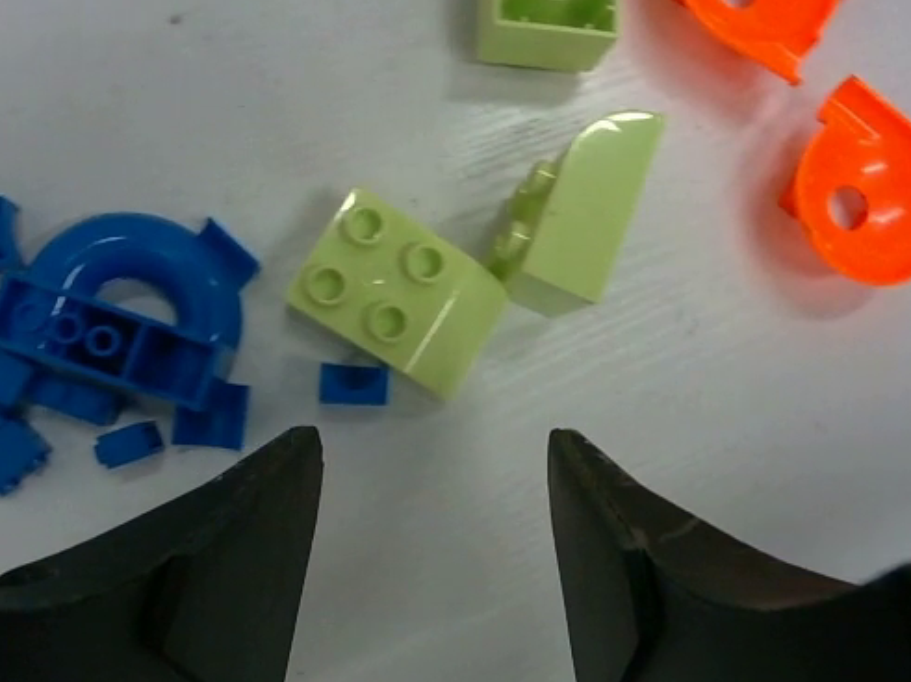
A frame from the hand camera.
- Sweeping a ruler's edge top-to-bottom across the picture, which object does it meet first, the orange disc seen at [869, 152] or the light green brick seen at [548, 4]?
- the light green brick
- Sweeping a ruler's edge top-to-bottom across the picture, which object does it meet first, the light green brick seen at [548, 4] or the orange disc seen at [869, 152]?
- the light green brick
- Coming at the orange disc seen at [869, 152] from the side opposite the gripper: is that from the left or right in the image?
- right
